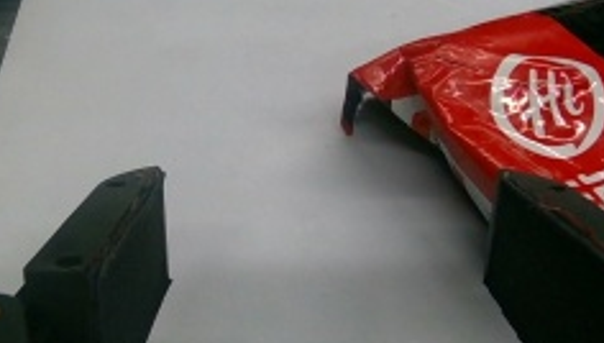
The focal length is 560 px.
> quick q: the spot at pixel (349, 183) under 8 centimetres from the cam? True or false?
false
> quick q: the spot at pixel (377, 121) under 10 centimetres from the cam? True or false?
false
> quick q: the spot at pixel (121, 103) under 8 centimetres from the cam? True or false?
false
